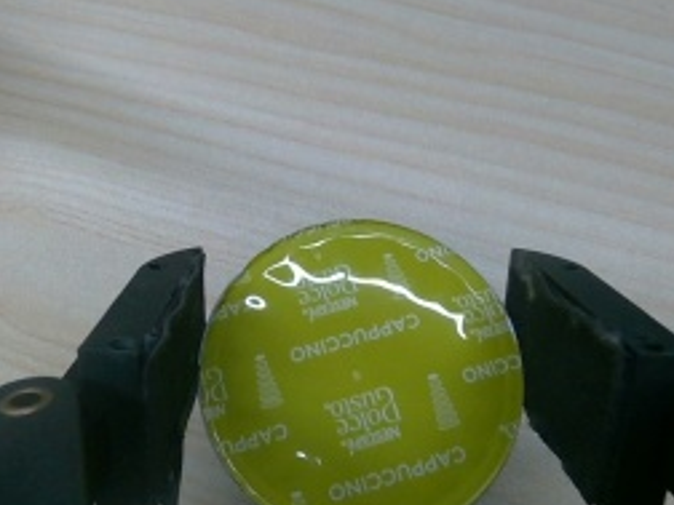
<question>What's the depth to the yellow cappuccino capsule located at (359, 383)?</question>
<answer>8.0 cm or so.</answer>
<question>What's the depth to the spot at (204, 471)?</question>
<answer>12.3 cm or so.</answer>
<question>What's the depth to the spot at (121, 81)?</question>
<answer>16.5 cm or so.</answer>
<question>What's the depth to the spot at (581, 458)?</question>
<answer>7.7 cm or so.</answer>
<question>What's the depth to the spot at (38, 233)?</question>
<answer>14.4 cm or so.</answer>
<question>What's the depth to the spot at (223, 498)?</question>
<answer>12.1 cm or so.</answer>
